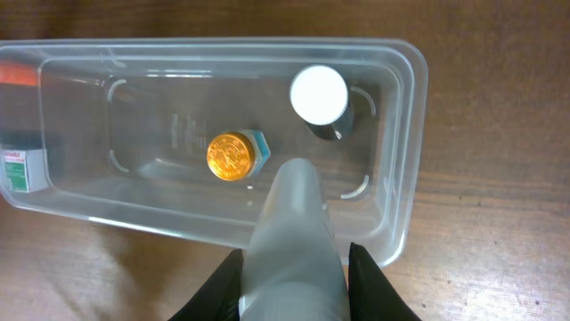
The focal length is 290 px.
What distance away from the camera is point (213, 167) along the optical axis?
0.240 m

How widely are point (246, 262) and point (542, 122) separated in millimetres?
266

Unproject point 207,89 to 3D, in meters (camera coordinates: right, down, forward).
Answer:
(-0.076, -0.070, 0.291)

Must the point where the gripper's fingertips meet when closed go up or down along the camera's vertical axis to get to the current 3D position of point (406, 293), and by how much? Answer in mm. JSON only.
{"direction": "down", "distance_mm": 92}

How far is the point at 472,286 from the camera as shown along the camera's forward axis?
25.7cm

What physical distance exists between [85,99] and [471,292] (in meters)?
0.444

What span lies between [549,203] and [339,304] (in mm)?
257

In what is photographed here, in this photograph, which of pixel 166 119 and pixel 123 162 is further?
pixel 123 162

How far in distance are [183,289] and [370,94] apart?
0.292 metres

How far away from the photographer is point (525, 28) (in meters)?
0.222

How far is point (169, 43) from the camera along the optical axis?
0.206 m

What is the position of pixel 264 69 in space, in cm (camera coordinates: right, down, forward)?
(-1.7, -8.5, 27.3)

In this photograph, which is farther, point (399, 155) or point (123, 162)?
point (123, 162)

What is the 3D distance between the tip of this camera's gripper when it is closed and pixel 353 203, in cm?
19.0

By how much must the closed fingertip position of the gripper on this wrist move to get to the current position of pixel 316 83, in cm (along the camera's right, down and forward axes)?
(1.8, -7.4, 5.6)

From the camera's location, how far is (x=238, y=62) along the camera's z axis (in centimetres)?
27.8

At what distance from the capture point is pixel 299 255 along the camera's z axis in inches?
3.30

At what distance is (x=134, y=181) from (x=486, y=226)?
1.165 feet

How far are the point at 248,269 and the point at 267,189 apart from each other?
0.205 meters

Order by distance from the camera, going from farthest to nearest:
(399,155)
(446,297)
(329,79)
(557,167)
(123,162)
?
(123,162)
(446,297)
(557,167)
(399,155)
(329,79)

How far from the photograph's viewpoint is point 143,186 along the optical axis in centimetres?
32.5

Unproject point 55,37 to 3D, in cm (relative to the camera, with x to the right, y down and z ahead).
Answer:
(-25.9, -13.9, 32.7)

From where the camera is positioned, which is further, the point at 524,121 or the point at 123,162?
the point at 123,162

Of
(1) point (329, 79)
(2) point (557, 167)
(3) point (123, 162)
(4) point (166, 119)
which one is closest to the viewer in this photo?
(1) point (329, 79)

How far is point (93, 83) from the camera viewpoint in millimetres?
323

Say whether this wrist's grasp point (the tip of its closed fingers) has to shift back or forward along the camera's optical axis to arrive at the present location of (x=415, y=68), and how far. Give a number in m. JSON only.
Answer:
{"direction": "forward", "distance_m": 0.062}

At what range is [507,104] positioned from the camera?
232 millimetres
